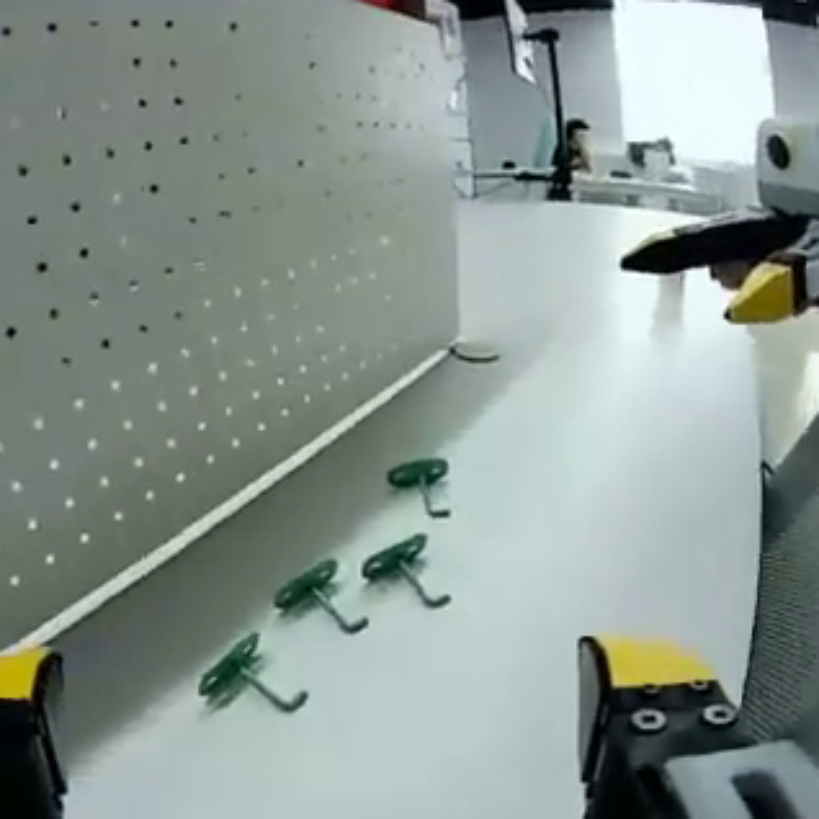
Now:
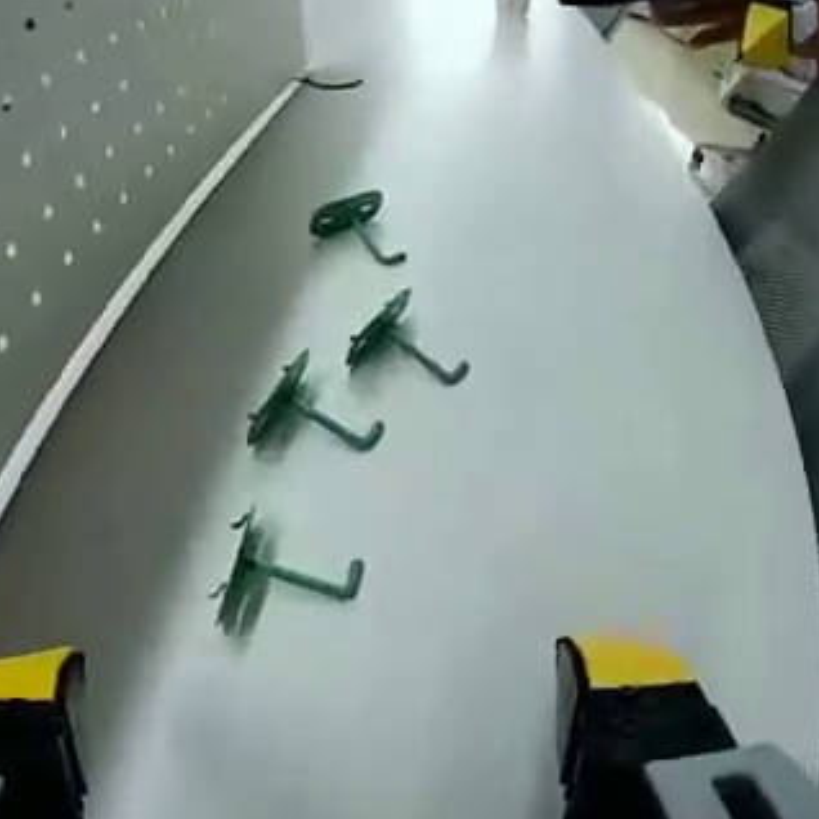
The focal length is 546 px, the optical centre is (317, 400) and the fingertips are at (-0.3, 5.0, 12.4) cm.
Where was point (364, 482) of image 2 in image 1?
[338, 653]
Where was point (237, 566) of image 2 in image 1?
[225, 661]
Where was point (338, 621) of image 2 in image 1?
[276, 724]
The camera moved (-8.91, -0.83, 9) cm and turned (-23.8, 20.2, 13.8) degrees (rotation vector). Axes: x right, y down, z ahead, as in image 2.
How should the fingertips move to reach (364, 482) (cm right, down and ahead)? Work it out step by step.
In image 1: (338, 653)
Lens distortion: noticeable, but triangulation still works here
Corrected for the turn = (338, 653) rotated by (23.8, -20.2, -13.8) degrees = (177, 426)
Shift in x = 177 - 364 = -187 px
Pixels from centre = 177 - 317 = -140 px
Depth = (focal length * move right - pixels from centre * move ahead) / shift = (546 * (-8.91) - (-140) * 9) / (-187) = (-4864.86 - (-1260)) / (-187) = -3604.86 / (-187) = 19.3 cm
Right of the camera = (x - centre x) * depth / focal length = (364 - 317) * 19.3 / 546 = 1.7 cm
Down from the camera = (y - centre y) * depth / focal length = (482 - 400) * 19.3 / 546 = 2.9 cm
From the fingertips = (right, down, depth) - fingertips = (1.7, 2.9, 19.3) - (-0.3, 5.0, 12.4) = (2.0, -2.1, 6.9) cm
Is that point where the fingertips would close? no
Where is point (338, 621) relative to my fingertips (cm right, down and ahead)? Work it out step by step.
In image 1: (276, 724)
Lens distortion: noticeable, but triangulation still works here
Corrected for the turn = (276, 724) rotated by (23.8, -20.2, -13.8) degrees = (139, 500)
Shift in x = 139 - 338 = -199 px
Pixels from centre = 139 - 317 = -178 px
Depth = (focal length * move right - pixels from centre * move ahead) / shift = (546 * (-8.91) - (-178) * 9) / (-199) = (-4864.86 - (-1602)) / (-199) = -3262.86 / (-199) = 16.4 cm
Right of the camera ~ 0.7 cm
Down from the camera ~ 7.0 cm
From the fingertips = (right, down, depth) - fingertips = (0.7, 7.0, 16.4) - (-0.3, 5.0, 12.4) = (1.0, 2.0, 4.0) cm
Is that point where the fingertips would close? no
